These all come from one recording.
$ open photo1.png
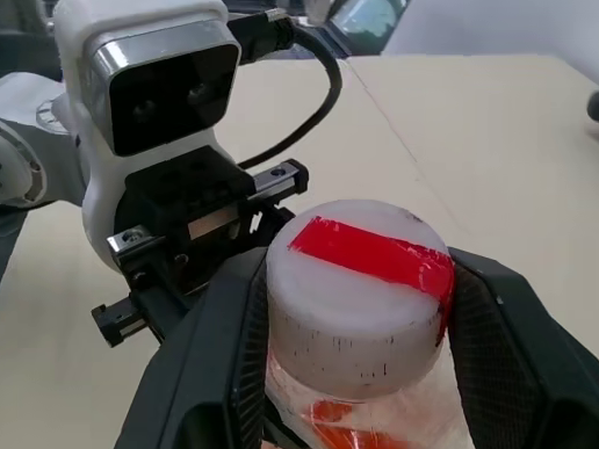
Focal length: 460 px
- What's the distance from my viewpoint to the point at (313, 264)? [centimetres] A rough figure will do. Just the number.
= 9
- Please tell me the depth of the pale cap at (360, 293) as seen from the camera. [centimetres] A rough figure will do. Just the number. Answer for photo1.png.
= 8
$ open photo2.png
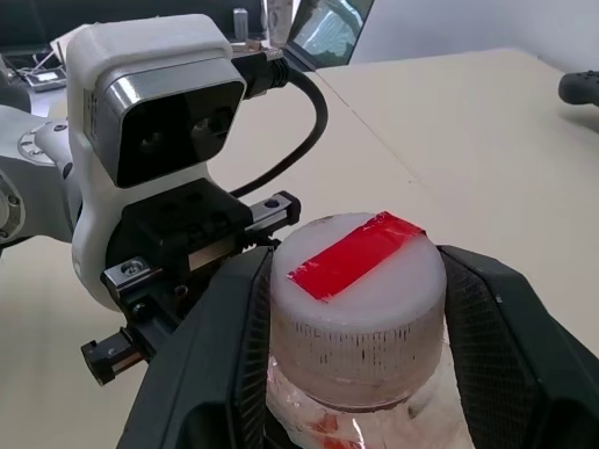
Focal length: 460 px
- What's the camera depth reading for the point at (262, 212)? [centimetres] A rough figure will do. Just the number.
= 18
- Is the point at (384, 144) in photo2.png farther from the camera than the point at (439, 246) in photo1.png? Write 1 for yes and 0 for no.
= 1
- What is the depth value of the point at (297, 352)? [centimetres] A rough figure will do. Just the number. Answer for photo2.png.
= 9
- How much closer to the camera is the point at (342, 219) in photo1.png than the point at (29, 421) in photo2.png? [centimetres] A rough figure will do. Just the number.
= 17
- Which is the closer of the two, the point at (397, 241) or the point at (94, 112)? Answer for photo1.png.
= point at (397, 241)
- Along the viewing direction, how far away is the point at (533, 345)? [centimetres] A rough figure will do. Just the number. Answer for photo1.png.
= 6
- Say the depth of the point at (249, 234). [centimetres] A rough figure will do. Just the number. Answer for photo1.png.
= 18
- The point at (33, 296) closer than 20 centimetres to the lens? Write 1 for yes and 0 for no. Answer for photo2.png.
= 0
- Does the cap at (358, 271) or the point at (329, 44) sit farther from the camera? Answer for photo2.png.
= point at (329, 44)
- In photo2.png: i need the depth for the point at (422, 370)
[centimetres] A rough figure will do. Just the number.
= 9
